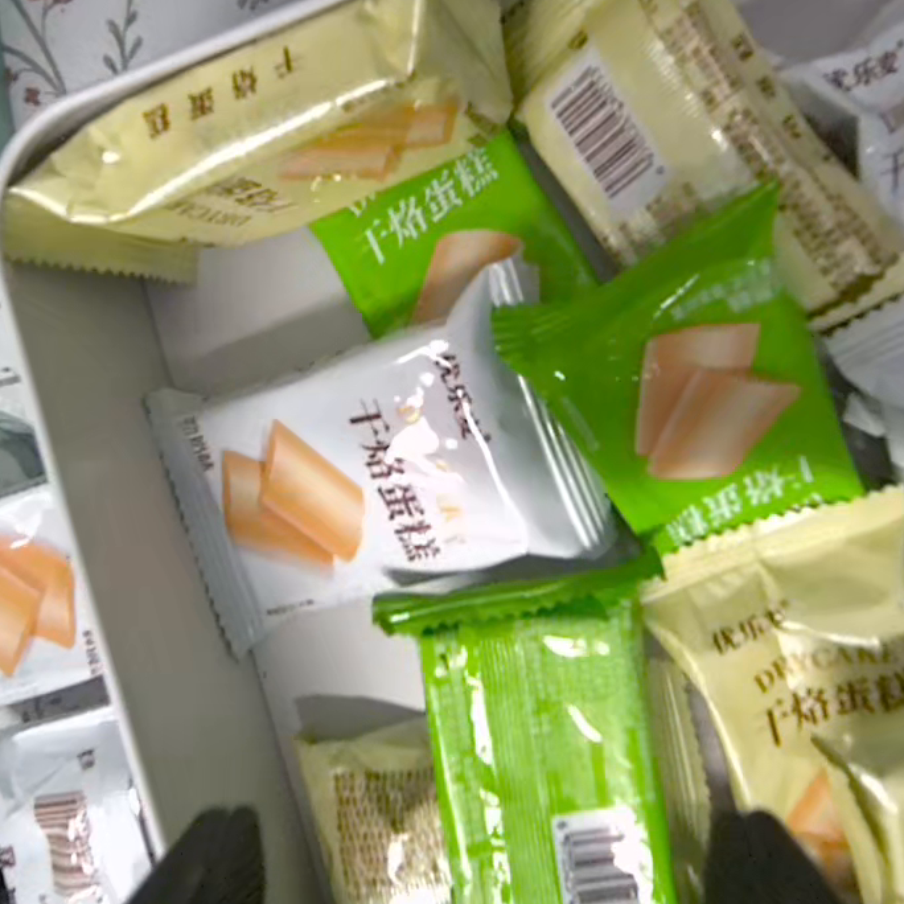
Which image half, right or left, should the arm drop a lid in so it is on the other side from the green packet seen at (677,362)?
Left
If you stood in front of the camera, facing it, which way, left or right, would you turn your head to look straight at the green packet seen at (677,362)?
Left
